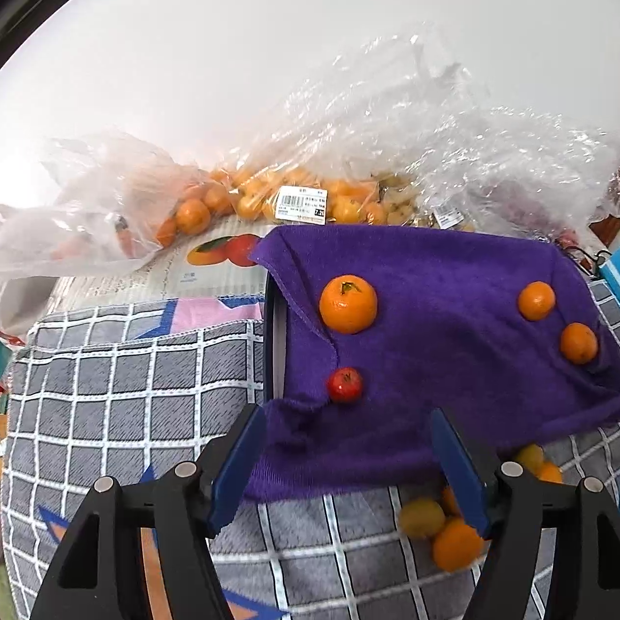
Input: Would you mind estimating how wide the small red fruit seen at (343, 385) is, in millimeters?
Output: 23
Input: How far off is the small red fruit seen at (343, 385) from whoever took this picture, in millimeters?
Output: 190
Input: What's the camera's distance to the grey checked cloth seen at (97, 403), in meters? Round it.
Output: 0.17
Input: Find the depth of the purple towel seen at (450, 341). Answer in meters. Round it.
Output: 0.24
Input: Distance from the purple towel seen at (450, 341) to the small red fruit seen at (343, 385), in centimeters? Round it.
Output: 10
